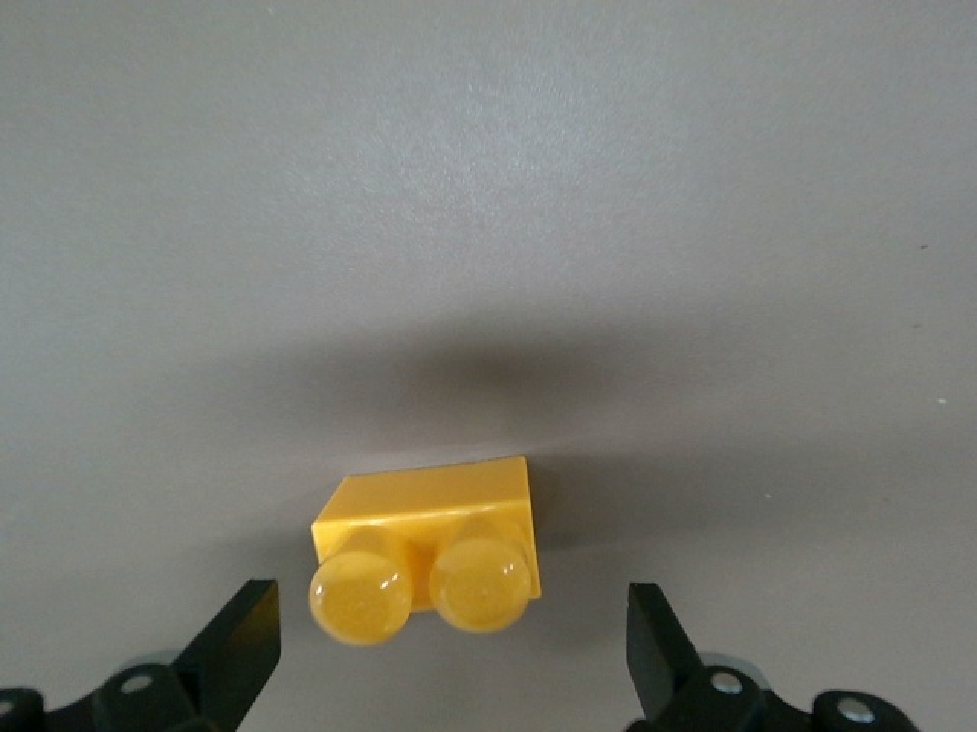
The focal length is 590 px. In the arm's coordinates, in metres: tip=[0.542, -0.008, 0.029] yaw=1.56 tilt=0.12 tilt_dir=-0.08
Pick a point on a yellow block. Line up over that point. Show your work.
Yellow block: at (435, 542)
Going straight down, the gripper lands at: (456, 596)
Gap right in the image ≈ -0.006 m
Gap up in the image ≈ 0.012 m
Image right, in the arm's axes = (cos(yaw), sin(yaw)) = (cos(1.56), sin(1.56)) = (0.011, 1.000)
Image up, in the arm's axes = (-sin(yaw), cos(yaw)) = (-1.000, 0.011)
Move = gap right · image right + gap up · image up = -0.006 · (0.011, 1.000) + 0.012 · (-1.000, 0.011) = (-0.012, -0.006) m
Target = tip + move = (0.542, -0.008) + (-0.012, -0.006) = (0.530, -0.014) m
Distance to move = √((-0.012)² + (-0.006)²) = 0.013 m
Lined up already (within 0.02 m)? 0.013 < 0.02, so yes
